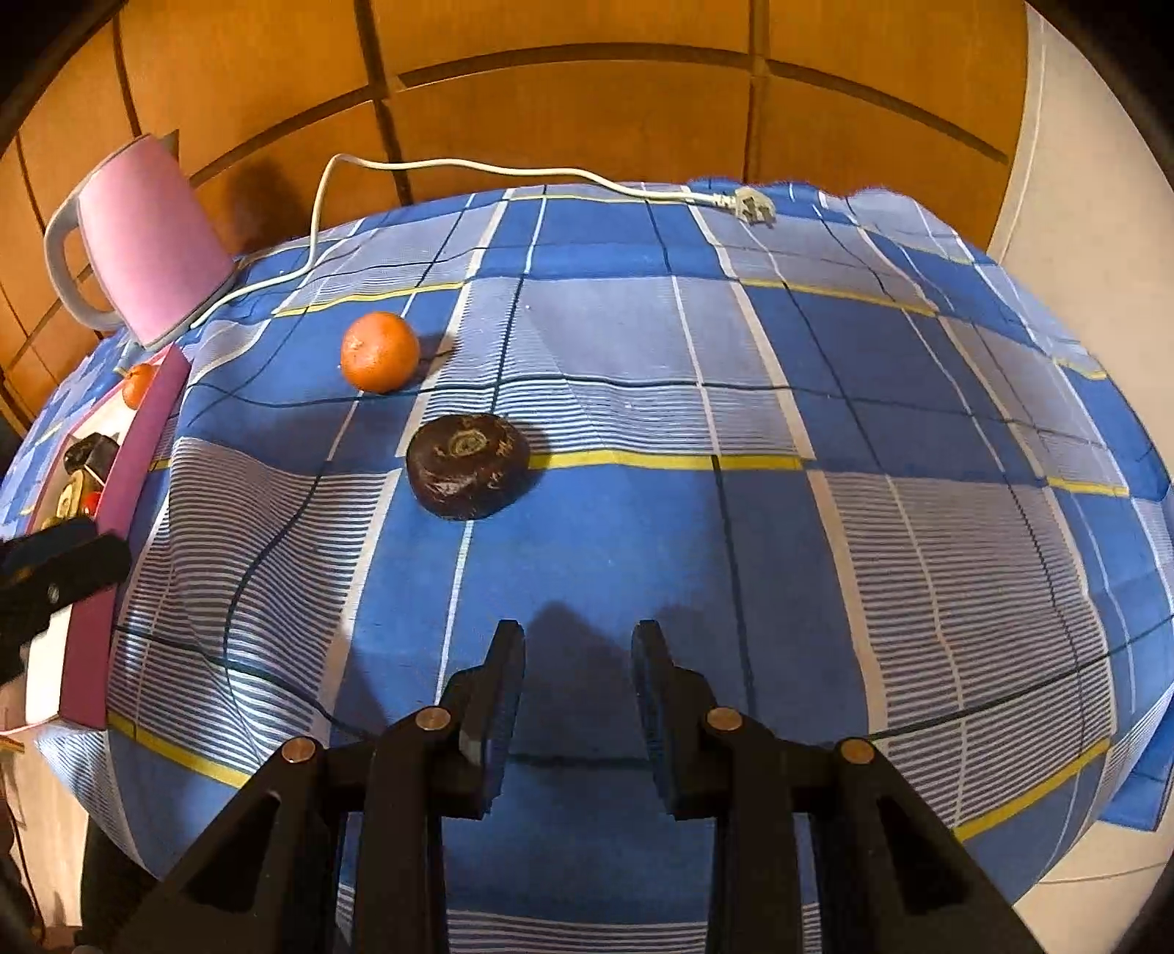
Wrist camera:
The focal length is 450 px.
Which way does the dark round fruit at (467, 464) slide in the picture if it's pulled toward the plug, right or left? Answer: Right.
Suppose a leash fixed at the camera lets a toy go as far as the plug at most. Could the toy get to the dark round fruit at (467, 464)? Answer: Yes.
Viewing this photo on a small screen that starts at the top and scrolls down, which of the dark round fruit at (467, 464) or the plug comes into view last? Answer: The dark round fruit.
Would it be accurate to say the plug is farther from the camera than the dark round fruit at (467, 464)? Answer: Yes.
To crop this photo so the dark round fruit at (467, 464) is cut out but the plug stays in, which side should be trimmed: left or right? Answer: Left.
